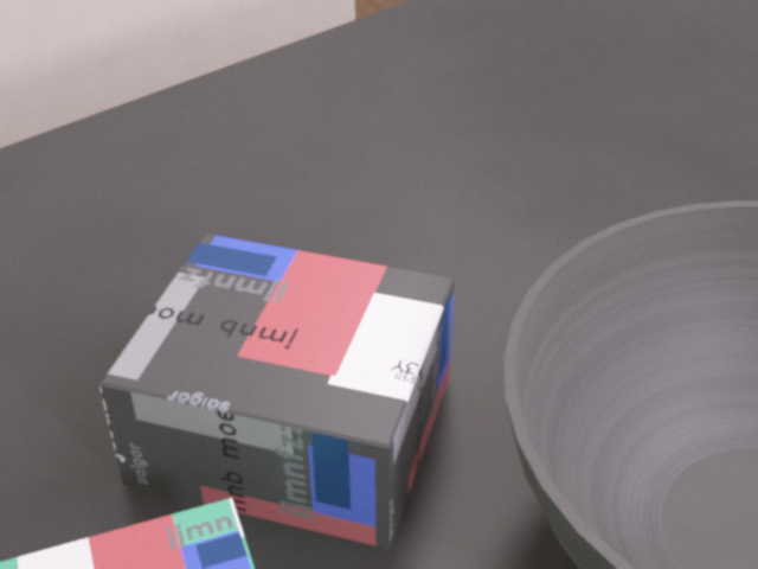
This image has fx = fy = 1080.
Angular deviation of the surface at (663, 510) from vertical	85 deg
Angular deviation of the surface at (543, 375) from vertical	22 deg
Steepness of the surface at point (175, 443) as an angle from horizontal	90 deg
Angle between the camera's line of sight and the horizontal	40 deg
